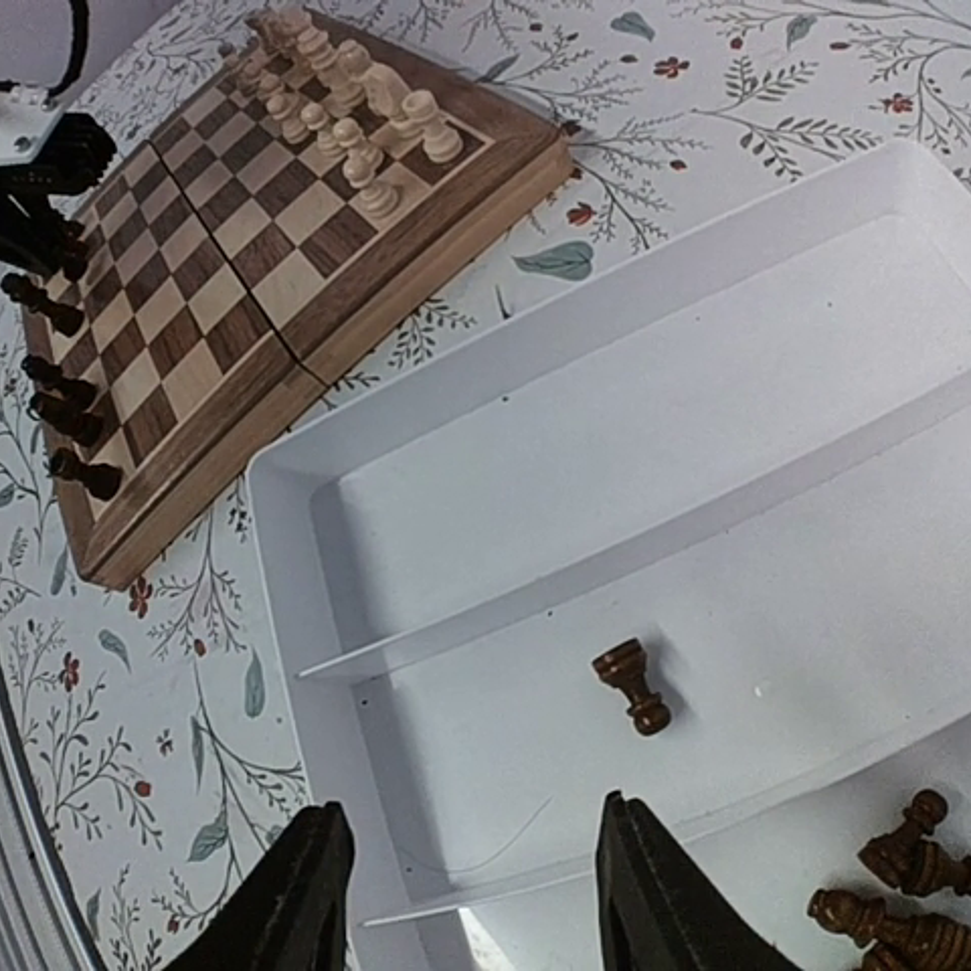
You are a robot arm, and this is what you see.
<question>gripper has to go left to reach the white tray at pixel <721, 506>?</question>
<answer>no</answer>
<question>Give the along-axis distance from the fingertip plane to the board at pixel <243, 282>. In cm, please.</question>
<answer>24.5</answer>
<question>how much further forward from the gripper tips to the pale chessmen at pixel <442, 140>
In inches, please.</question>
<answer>9.3</answer>
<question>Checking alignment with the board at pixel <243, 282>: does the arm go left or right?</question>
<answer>left</answer>
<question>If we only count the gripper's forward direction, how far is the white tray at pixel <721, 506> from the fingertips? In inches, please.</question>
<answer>4.3</answer>
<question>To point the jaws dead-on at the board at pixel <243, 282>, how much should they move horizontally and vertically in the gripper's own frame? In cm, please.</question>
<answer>9.9 left, 4.3 up</answer>
